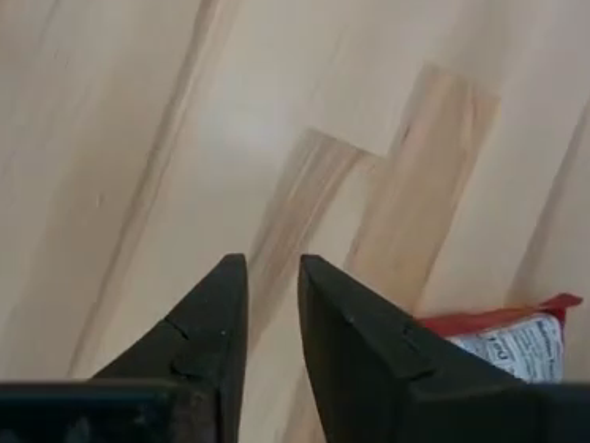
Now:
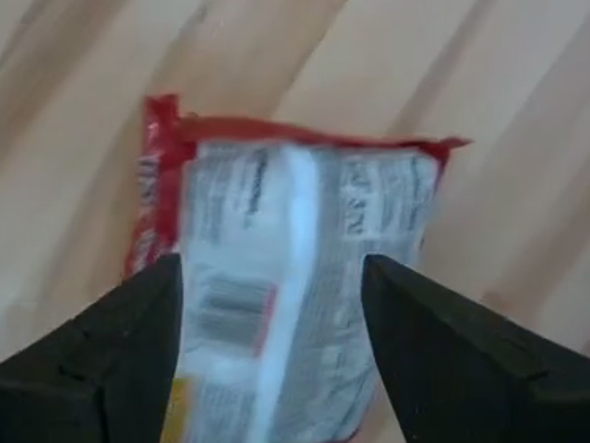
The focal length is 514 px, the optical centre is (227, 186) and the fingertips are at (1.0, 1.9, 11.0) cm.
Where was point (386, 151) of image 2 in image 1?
[516, 322]
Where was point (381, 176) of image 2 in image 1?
[519, 344]
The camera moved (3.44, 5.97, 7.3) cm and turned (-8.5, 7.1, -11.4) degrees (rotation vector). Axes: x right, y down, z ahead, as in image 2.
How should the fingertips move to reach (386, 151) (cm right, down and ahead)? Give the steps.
Match in image 1: (516, 322)
Lens distortion: small
Without the rotation = (516, 322) rotated by (8.5, -7.1, 11.4) degrees = (408, 281)
Shift in y = 281 − 151 = 130 px
Pixels from centre = 281 − 186 = 95 px
Depth = (focal length × move down − pixels from centre × move ahead) / shift = (514 × 5.97 − 95 × 7.3) / 130 = (3068.58 − 693.5) / 130 = 2375.08 / 130 = 18.3 cm
Right of the camera = (x − centre x) × depth / focal length = (386 − 227) × 18.3 / 514 = 5.7 cm
Down from the camera = (y − centre y) × depth / focal length = (151 − 186) × 18.3 / 514 = -1.2 cm
From the fingertips = (right, down, depth) − fingertips = (5.7, -1.2, 18.3) − (1.0, 1.9, 11.0) = (4.7, -3.1, 7.3) cm
Would closing now pinch that exact spot? no
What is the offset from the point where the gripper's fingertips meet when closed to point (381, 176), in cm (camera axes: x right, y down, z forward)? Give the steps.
Match in image 1: (519, 344)
Lens distortion: small
Without the rotation = (519, 344) rotated by (8.5, -7.1, 11.4) degrees = (405, 301)
Shift in y = 301 − 176 = 125 px
Pixels from centre = 301 − 186 = 115 px
Depth = (focal length × move down − pixels from centre × move ahead) / shift = (514 × 5.97 − 115 × 7.3) / 125 = (3068.58 − 839.5) / 125 = 2229.08 / 125 = 17.8 cm
Right of the camera = (x − centre x) × depth / focal length = (381 − 227) × 17.8 / 514 = 5.3 cm
Down from the camera = (y − centre y) × depth / focal length = (176 − 186) × 17.8 / 514 = -0.3 cm
From the fingertips = (right, down, depth) − fingertips = (5.3, -0.3, 17.8) − (1.0, 1.9, 11.0) = (4.3, -2.2, 6.8) cm
Would closing now pinch that exact spot? no
